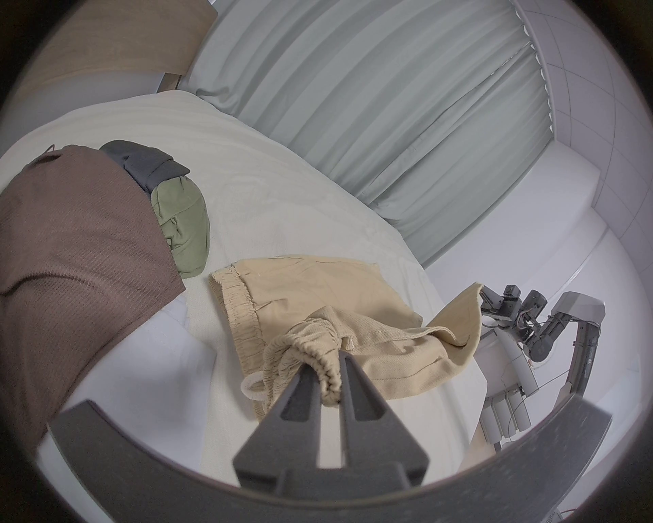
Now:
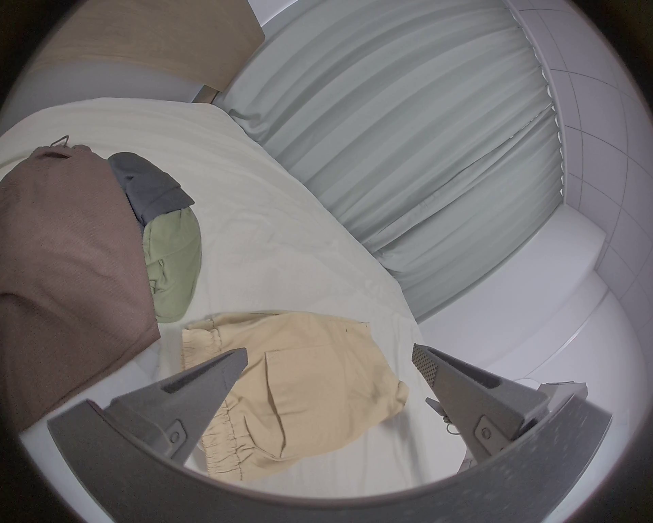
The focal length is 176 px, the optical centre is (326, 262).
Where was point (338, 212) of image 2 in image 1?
[326, 169]
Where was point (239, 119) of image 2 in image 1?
[208, 97]
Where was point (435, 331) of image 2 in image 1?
[441, 274]
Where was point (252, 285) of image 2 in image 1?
[262, 236]
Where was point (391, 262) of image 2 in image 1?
[387, 211]
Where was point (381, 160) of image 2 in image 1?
[361, 109]
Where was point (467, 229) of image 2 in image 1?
[459, 169]
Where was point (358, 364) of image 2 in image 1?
[374, 298]
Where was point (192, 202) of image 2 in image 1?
[187, 171]
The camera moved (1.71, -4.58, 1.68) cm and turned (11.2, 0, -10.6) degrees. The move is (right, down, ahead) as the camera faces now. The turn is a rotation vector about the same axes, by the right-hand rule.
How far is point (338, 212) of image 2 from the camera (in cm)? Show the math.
Same point in image 1: (326, 169)
Lens distortion: too large to triangulate
Depth by eye ≈ 118.4 cm
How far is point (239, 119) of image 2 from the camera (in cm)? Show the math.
Same point in image 1: (208, 97)
Lens distortion: too large to triangulate
Depth by eye ≈ 73.1 cm
